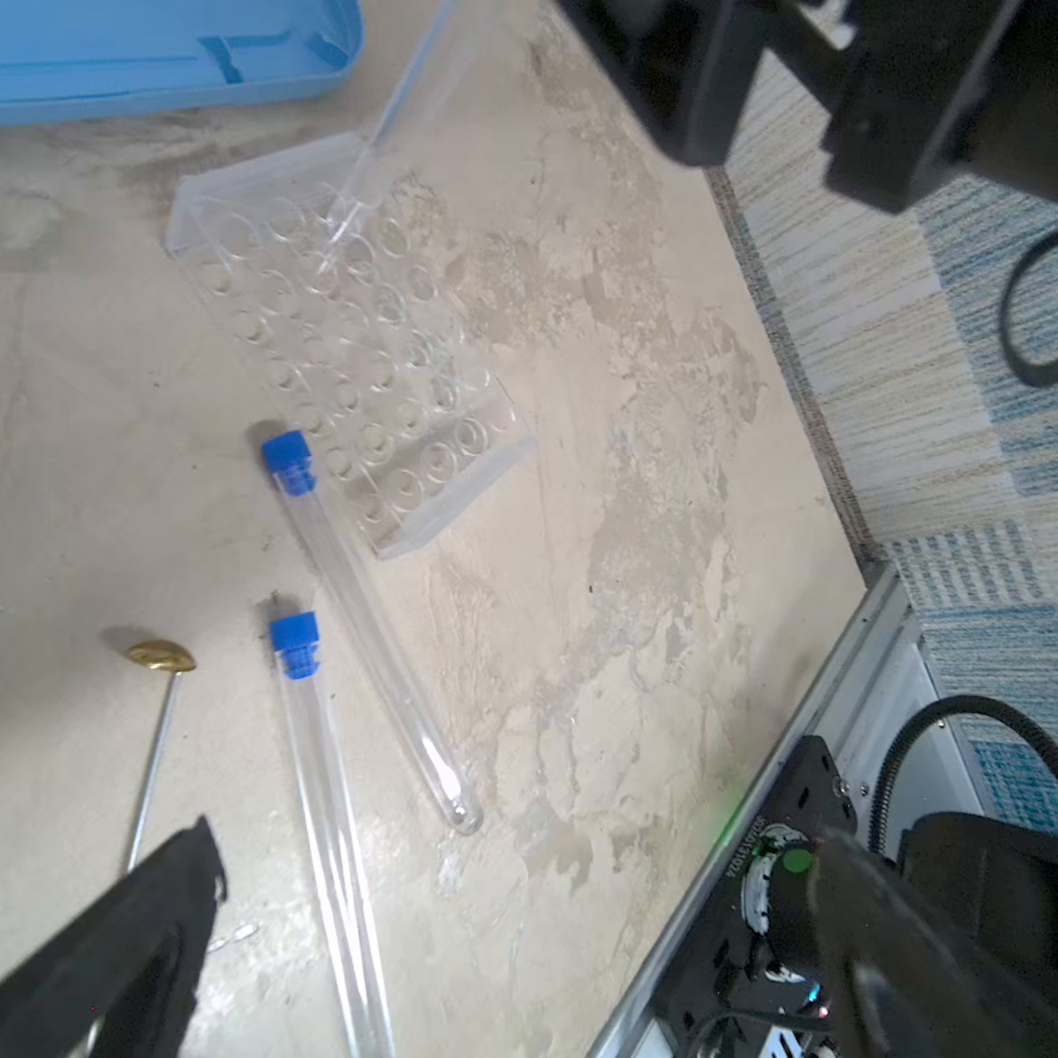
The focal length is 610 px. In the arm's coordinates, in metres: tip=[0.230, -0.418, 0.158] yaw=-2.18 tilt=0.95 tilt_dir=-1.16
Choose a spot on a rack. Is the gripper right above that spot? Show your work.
Rack: at (349, 346)
Spot straight below the gripper: (257, 796)
Gap right in the picture ≈ 0.015 m
Gap up in the picture ≈ 0.162 m
Picture right, in the arm's axes = (cos(yaw), sin(yaw)) = (cos(-2.18), sin(-2.18)) = (-0.572, -0.820)
Picture up, in the arm's axes = (-sin(yaw), cos(yaw)) = (0.820, -0.572)
Move = gap right · picture right + gap up · picture up = 0.015 · (-0.572, -0.820) + 0.162 · (0.820, -0.572) = (0.124, -0.105) m
Goal = tip + move = (0.230, -0.418) + (0.124, -0.105) = (0.354, -0.523) m
Distance to move = √(0.124² + (-0.105)²) = 0.162 m
Lined up (within 0.02 m)? 0.162 ≥ 0.02, so no
